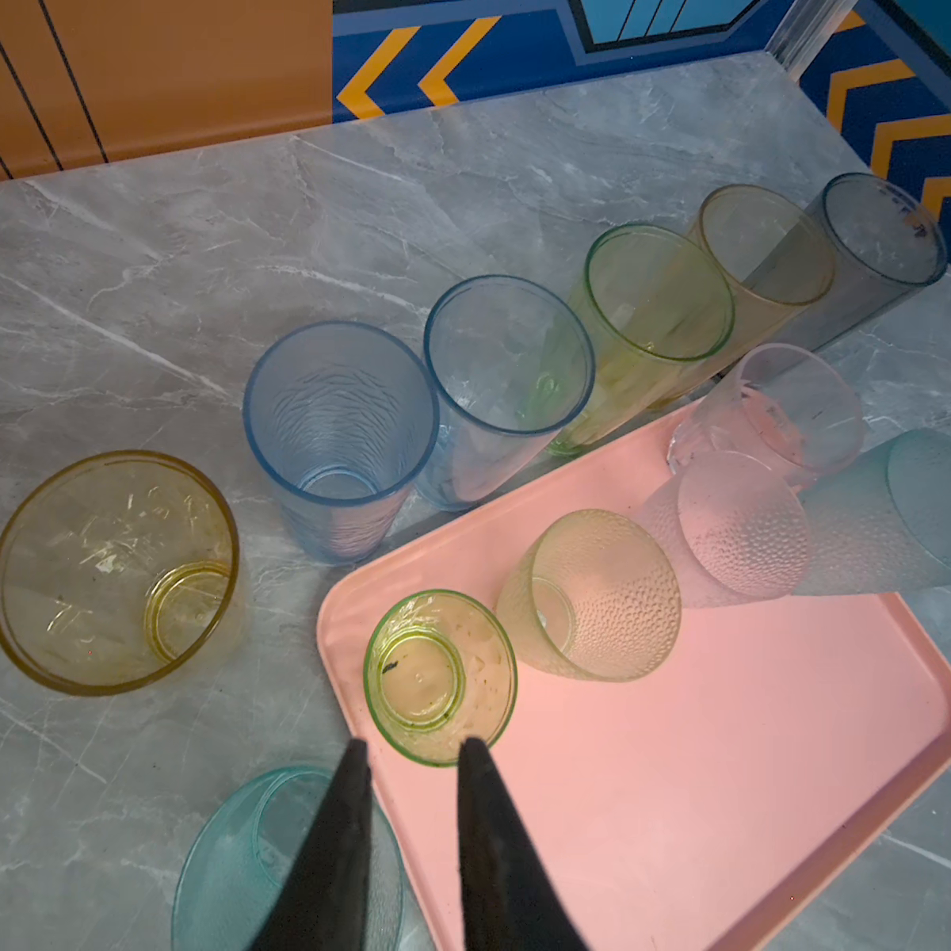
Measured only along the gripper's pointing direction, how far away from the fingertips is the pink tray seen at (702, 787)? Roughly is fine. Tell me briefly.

I'd say 14 cm.

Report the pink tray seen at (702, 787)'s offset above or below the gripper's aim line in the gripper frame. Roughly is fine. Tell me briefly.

Roughly 22 cm down.

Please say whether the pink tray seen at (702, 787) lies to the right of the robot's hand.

Yes

